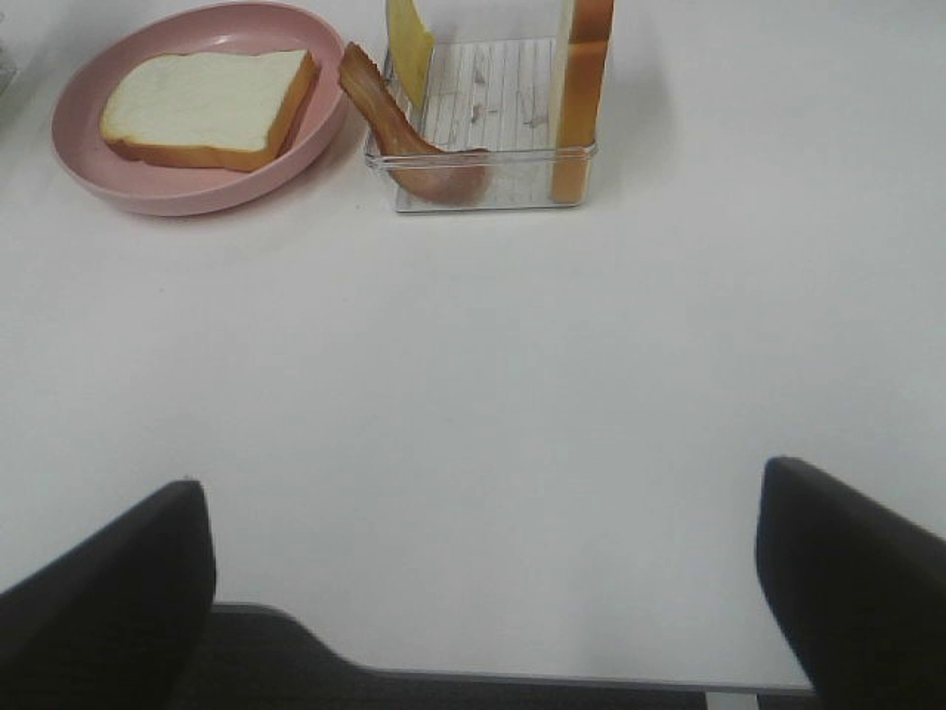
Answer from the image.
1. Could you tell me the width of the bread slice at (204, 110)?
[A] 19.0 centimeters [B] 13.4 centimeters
B
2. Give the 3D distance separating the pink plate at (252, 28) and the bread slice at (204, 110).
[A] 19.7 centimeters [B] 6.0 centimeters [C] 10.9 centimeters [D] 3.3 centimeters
C
